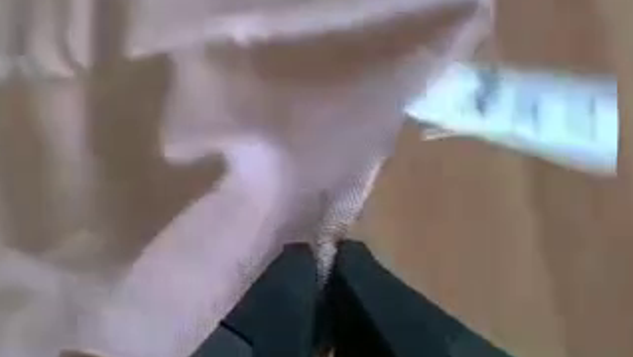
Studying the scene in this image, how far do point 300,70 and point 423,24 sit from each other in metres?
0.04

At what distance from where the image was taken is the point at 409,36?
20.3cm

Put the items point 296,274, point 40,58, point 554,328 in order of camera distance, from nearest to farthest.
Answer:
point 296,274, point 554,328, point 40,58

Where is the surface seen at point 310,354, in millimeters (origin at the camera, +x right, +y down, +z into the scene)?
(-1, 19, 70)

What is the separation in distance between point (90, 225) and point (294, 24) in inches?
3.74

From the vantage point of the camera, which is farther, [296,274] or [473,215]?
[473,215]

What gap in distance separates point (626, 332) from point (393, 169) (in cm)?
7.9

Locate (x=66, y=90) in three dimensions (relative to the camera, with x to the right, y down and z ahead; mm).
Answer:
(-86, -30, 215)

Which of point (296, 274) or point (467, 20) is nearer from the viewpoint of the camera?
point (296, 274)

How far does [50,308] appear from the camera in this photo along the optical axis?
208 millimetres

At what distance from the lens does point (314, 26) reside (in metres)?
0.21

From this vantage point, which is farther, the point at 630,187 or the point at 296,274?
the point at 630,187

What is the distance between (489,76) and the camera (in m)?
0.20

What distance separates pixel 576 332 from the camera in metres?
0.19

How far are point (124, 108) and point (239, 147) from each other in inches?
1.68

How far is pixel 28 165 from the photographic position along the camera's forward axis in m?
0.21

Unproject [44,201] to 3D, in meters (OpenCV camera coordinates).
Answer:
(-0.093, 0.008, 0.214)

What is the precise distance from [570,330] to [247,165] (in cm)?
10.7

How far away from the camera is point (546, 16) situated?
0.652 ft

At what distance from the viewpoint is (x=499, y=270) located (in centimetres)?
19.4

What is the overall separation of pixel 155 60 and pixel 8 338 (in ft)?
0.34

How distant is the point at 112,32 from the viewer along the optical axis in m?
0.21

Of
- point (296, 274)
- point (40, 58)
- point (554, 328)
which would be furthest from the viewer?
point (40, 58)
